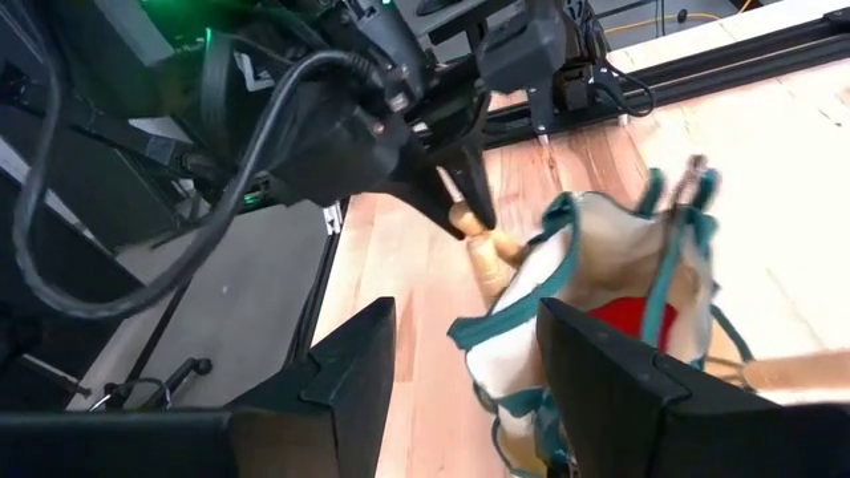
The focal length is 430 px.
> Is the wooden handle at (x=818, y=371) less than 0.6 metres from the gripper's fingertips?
yep
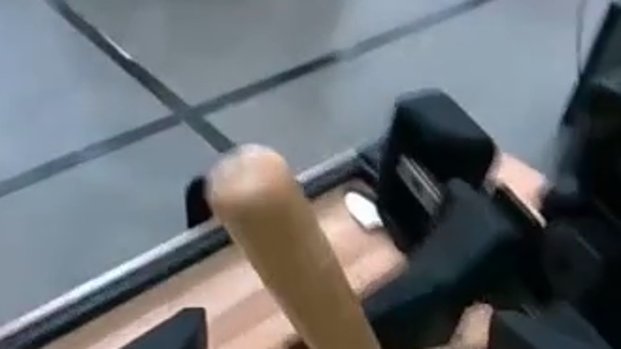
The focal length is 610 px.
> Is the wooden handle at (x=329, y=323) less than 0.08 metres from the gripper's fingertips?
yep
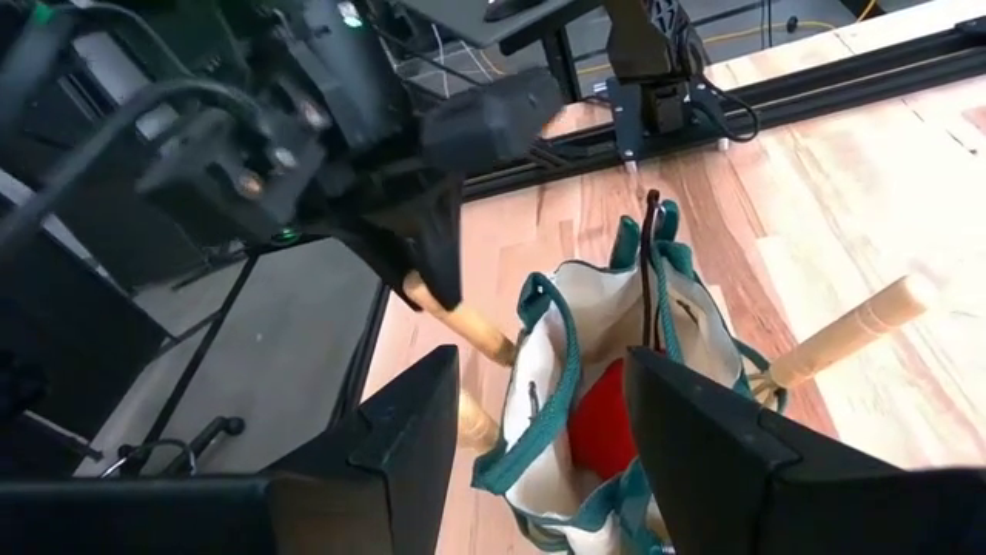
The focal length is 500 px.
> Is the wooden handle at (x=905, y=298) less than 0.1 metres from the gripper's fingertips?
nope
